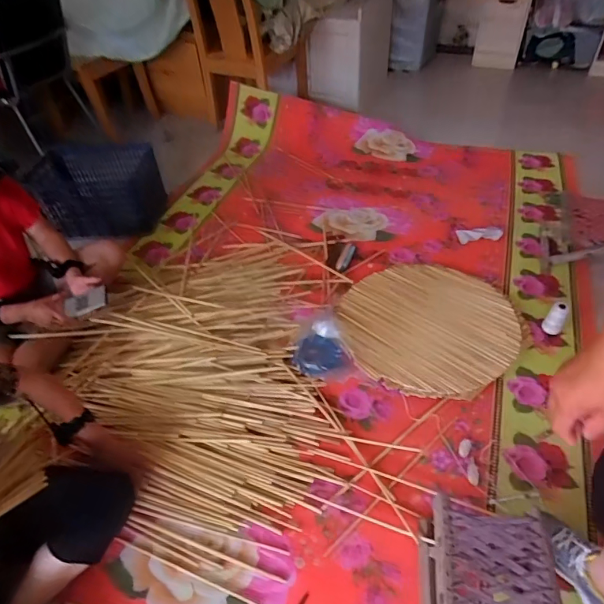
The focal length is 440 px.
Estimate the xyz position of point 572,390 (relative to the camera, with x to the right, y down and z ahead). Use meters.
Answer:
(0.282, 0.092, 0.462)

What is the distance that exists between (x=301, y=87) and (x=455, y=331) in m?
1.458

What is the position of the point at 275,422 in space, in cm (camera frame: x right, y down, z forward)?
(-7.4, 33.1, 121.8)

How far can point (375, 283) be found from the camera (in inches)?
59.76

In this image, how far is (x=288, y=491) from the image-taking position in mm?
1098

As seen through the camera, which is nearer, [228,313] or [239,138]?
[228,313]

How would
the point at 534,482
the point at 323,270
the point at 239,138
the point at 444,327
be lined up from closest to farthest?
the point at 534,482 < the point at 444,327 < the point at 323,270 < the point at 239,138

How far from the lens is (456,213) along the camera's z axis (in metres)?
1.752

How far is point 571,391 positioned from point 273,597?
808mm

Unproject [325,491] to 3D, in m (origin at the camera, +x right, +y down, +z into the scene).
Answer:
(0.059, 0.467, 1.092)

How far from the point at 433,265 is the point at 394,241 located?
0.185 m

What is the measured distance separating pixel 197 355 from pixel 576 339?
1.170 metres

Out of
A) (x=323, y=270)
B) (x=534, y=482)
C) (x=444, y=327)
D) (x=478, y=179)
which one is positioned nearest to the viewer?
(x=534, y=482)

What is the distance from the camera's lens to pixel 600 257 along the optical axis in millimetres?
1489

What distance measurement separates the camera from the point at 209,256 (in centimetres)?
165.5

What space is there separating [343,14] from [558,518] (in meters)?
1.996

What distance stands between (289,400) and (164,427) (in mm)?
349

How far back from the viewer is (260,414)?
1.232 meters

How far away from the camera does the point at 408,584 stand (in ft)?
3.091

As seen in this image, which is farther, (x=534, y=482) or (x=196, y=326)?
(x=196, y=326)

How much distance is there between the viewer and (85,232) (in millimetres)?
1789

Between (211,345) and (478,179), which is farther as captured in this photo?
(478,179)

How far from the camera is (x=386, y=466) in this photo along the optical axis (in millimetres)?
1123
